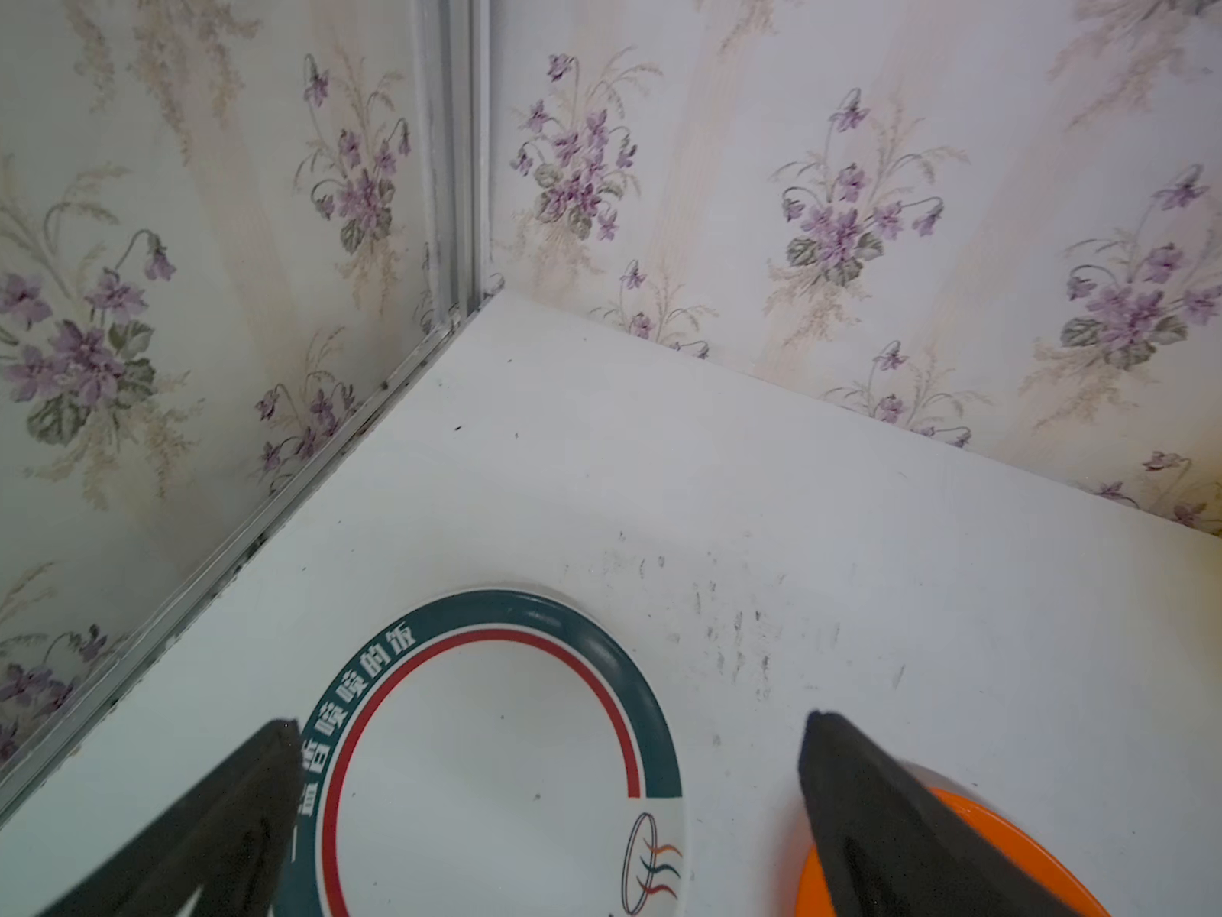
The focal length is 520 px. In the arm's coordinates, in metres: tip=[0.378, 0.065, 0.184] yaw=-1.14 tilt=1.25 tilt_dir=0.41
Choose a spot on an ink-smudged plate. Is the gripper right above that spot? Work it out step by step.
Ink-smudged plate: pixel (496, 785)
Spot straight below the gripper: (518, 895)
Offset right in the picture ~ -0.012 m
Offset up in the picture ~ 0.039 m
Picture right, in the arm's axes = (cos(yaw), sin(yaw)) = (cos(-1.14), sin(-1.14)) = (0.418, -0.909)
Picture up, in the arm's axes = (-sin(yaw), cos(yaw)) = (0.909, 0.418)
Move = offset right * picture right + offset up * picture up = -0.012 * (0.418, -0.909) + 0.039 * (0.909, 0.418) = (0.030, 0.027) m
Goal = tip + move = (0.378, 0.065) + (0.030, 0.027) = (0.408, 0.092) m
Length of the move = sqrt(0.030**2 + 0.027**2) = 0.040 m
Lined up (within 0.02 m)? 0.040 >= 0.02, so no
